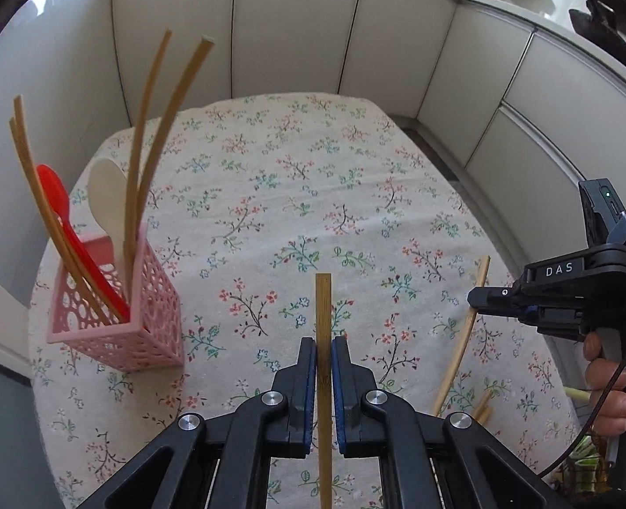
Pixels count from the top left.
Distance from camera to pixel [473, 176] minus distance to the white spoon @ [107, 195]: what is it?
Pixel [473, 176] is farther by 73.9 cm.
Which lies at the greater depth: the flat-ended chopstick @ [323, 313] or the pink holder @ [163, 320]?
That would be the pink holder.
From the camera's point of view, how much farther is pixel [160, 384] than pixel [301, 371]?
Close to 9.8 cm.
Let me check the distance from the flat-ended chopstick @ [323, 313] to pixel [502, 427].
I'd say 25.4 cm.
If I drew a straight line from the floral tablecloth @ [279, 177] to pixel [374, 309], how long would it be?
Just about 21.3 cm.
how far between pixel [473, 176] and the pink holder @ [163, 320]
I get 105.0 cm.
